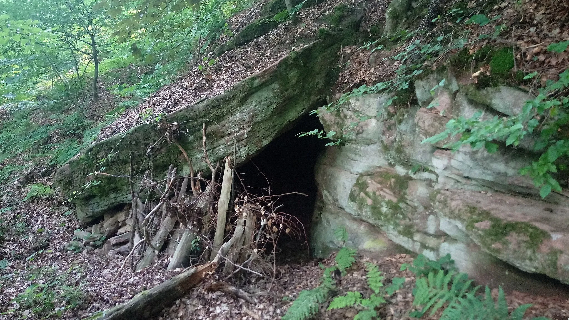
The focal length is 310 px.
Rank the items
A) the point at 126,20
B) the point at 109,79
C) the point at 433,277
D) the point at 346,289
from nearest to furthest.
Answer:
the point at 433,277 → the point at 346,289 → the point at 126,20 → the point at 109,79

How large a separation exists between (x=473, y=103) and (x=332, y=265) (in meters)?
3.04

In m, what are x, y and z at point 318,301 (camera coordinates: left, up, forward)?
(-0.44, -1.81, 3.92)

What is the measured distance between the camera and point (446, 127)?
3.61 meters

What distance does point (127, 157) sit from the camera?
643cm

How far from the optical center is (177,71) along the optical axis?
8.52 meters

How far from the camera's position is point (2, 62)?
1053 centimetres

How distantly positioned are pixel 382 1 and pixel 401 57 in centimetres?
215

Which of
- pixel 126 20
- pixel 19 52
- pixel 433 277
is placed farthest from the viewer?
pixel 19 52

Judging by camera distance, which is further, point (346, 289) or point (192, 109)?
point (192, 109)

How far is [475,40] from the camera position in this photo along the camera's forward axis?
3.75 meters

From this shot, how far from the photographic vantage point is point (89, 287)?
477 cm

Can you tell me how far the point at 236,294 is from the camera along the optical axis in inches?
171

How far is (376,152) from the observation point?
16.7 feet

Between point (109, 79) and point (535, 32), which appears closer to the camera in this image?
point (535, 32)

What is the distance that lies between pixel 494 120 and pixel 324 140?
14.8ft

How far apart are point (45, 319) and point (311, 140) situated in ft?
20.5

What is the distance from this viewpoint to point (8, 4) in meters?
9.34

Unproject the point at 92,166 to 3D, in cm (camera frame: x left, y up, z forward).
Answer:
(424, -14, 675)

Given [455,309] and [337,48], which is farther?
[337,48]

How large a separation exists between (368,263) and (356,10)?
497cm

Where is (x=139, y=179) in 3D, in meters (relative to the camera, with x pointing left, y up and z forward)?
(3.04, -0.41, 6.40)

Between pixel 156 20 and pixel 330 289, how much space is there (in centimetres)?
593
